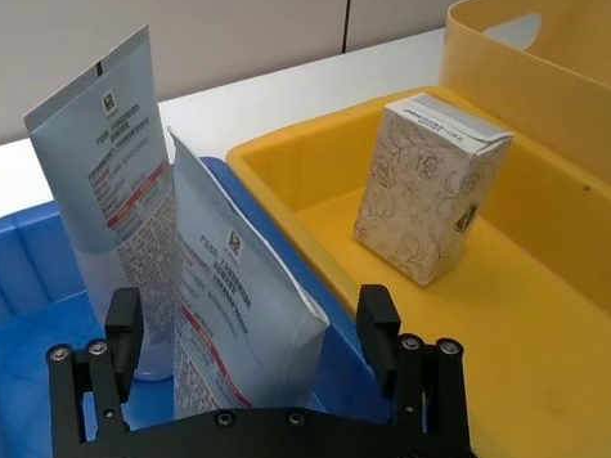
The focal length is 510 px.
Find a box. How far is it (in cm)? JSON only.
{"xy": [436, 156], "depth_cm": 26.0}
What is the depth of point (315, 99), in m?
0.49
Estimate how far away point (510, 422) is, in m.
0.25
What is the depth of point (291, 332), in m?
0.10
